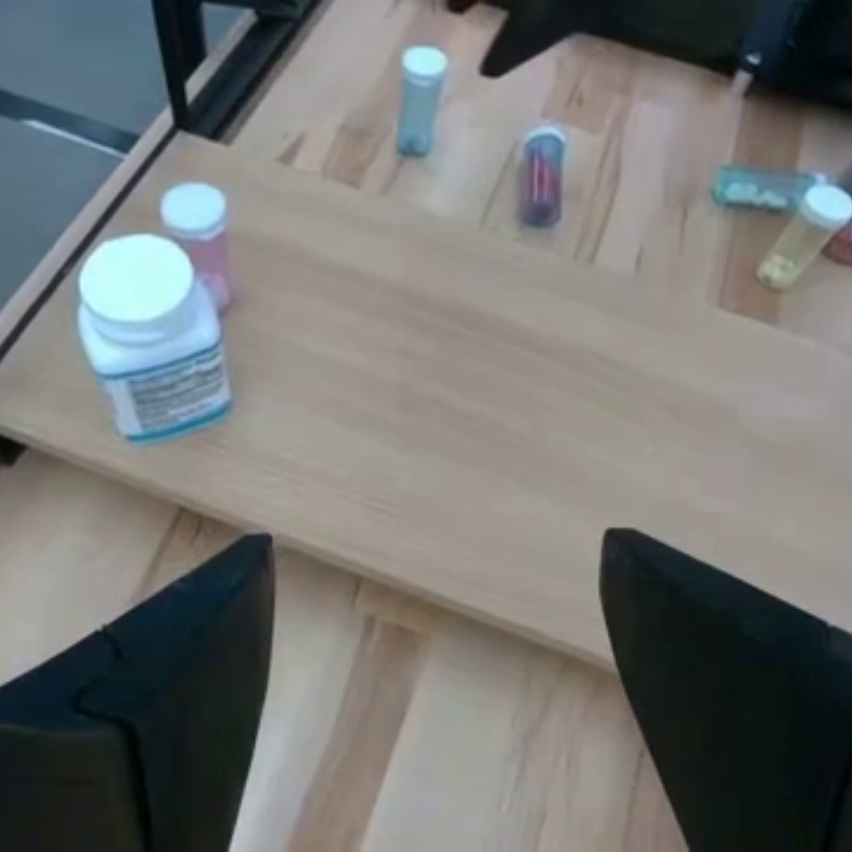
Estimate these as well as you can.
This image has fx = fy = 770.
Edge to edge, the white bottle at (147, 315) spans 48 mm.
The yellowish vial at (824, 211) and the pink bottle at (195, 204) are 332 mm apart.
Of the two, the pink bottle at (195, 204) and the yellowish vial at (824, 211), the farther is the yellowish vial.
